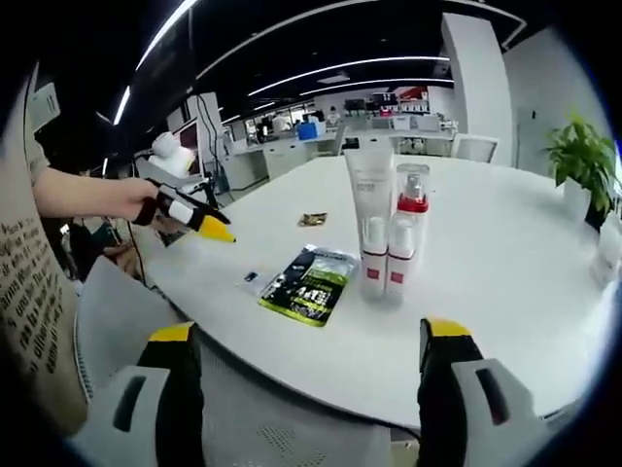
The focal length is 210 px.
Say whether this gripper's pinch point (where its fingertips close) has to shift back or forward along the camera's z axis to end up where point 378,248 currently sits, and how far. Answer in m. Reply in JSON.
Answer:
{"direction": "forward", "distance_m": 0.090}

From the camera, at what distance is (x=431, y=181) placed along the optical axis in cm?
61.1

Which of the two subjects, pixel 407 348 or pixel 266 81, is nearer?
pixel 407 348

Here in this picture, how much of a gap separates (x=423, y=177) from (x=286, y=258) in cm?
28.3

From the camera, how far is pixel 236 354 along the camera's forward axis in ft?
0.73

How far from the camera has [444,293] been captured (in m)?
0.24

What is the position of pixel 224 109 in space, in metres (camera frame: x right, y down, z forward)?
(-2.280, -3.334, 4.425)

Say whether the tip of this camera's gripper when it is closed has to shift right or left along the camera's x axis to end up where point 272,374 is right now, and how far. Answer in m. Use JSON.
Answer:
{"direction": "left", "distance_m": 0.053}

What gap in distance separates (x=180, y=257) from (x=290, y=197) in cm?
41.1

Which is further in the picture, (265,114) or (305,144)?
(265,114)

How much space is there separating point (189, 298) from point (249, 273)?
0.13m

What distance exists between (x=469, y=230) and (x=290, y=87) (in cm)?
588.8

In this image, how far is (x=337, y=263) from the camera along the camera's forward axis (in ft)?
1.14

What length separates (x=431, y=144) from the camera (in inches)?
138.23

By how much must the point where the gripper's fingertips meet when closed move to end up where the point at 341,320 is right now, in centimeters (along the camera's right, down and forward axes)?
(3.1, 5.8, 12.0)

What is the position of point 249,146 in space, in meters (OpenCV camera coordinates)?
(-1.180, -1.725, 3.679)

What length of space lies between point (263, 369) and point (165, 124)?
576.9cm

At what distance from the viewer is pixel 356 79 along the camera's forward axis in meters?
4.16

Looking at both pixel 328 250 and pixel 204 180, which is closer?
pixel 328 250

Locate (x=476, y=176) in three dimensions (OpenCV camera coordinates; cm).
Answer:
(68.4, -23.2, 60.0)

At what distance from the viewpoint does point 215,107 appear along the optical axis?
3.80m

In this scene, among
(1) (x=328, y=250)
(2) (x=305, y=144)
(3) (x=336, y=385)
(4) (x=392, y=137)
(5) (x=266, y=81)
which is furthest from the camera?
(5) (x=266, y=81)

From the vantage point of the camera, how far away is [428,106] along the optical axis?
3835 millimetres

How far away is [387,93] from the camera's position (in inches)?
151.29

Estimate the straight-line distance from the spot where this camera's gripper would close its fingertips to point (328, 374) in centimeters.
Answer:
11.5

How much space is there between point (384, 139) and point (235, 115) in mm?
4285

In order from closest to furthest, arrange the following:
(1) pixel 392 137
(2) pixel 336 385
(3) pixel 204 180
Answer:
(2) pixel 336 385
(3) pixel 204 180
(1) pixel 392 137
